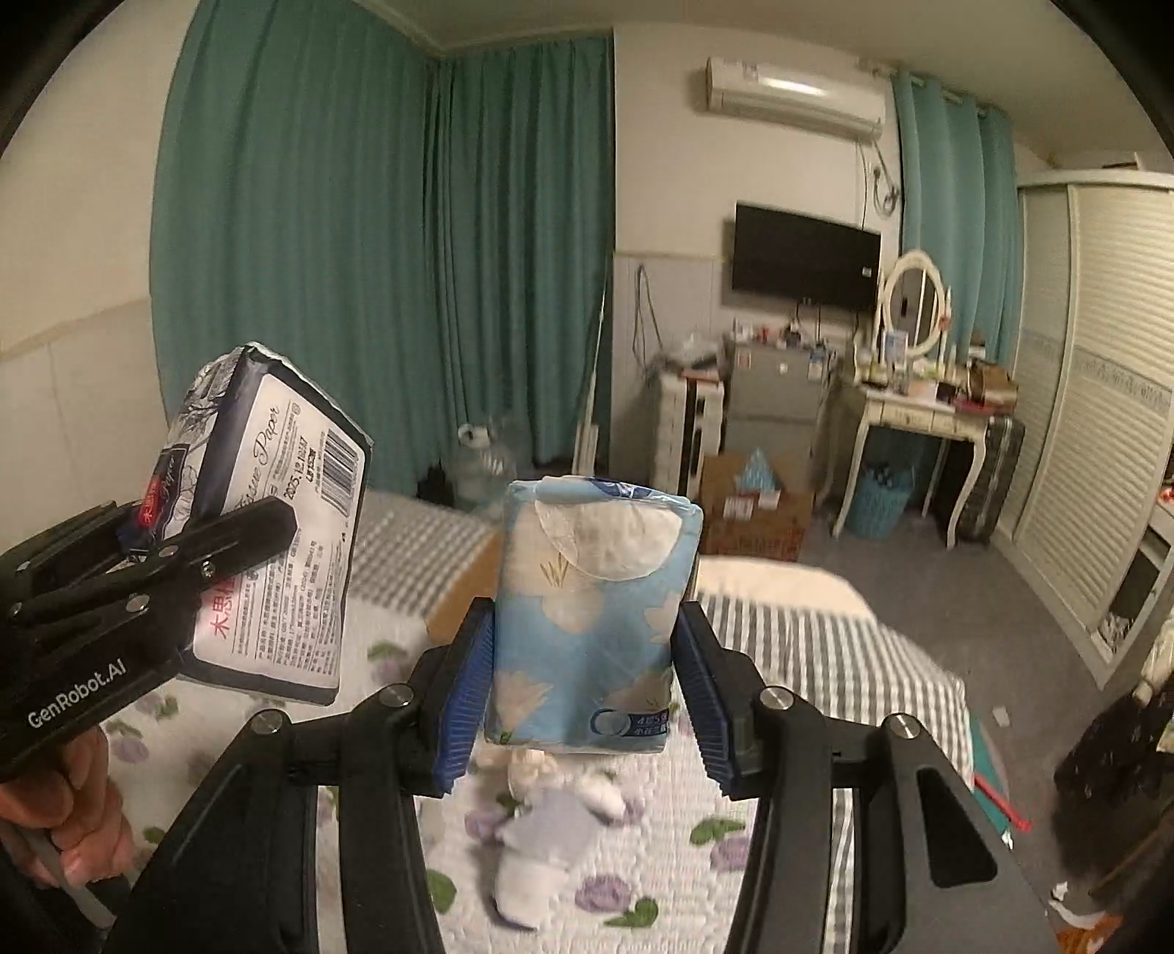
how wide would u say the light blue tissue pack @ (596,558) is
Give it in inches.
1.7 inches
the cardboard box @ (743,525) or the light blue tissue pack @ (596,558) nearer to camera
the light blue tissue pack
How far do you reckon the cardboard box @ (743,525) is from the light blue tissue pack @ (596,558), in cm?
155.1 centimetres
